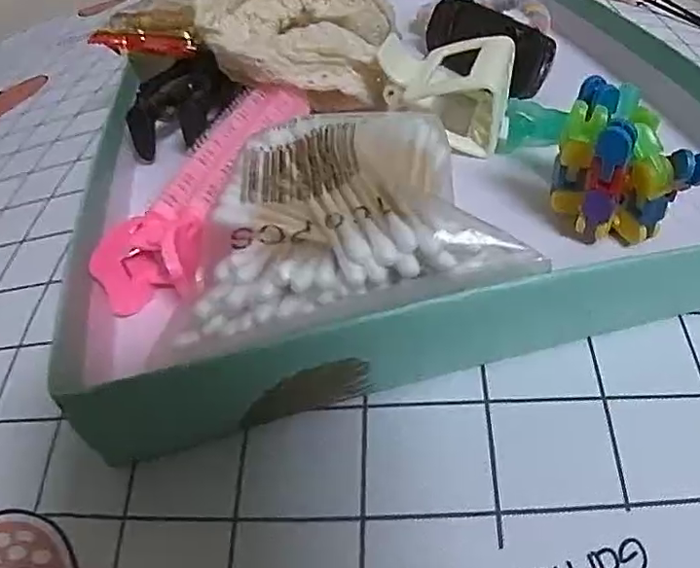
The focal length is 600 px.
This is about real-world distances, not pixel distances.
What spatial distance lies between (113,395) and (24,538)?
0.169ft

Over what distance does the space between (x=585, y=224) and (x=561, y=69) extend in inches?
5.50

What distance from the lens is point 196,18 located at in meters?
0.214

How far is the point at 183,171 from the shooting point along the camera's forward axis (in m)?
0.185

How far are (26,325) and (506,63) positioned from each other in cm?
19.0

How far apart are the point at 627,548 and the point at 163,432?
4.26 inches

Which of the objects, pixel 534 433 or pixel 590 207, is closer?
pixel 534 433

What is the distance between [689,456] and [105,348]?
157 mm

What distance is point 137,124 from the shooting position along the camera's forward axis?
22.8cm

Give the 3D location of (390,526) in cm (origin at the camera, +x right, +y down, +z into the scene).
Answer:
(0.8, 5.1, 11.9)

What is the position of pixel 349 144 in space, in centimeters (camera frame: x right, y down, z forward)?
(-0.1, -3.9, 16.4)

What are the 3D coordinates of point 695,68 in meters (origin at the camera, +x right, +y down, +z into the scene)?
(0.135, -0.098, 0.208)

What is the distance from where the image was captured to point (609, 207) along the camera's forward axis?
6.27 inches

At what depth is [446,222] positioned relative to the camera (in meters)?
0.134

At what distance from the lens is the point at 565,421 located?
132mm

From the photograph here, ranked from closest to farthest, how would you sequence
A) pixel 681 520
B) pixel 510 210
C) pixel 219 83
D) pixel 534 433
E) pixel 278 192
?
pixel 681 520 < pixel 534 433 < pixel 278 192 < pixel 510 210 < pixel 219 83

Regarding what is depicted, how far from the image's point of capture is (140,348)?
166 millimetres

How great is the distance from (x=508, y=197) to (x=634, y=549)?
0.121 metres

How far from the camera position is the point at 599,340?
0.488ft

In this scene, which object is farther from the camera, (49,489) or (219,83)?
(219,83)

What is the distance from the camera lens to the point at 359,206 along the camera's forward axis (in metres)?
0.143

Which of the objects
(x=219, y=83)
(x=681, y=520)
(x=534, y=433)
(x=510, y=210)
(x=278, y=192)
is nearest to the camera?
(x=681, y=520)
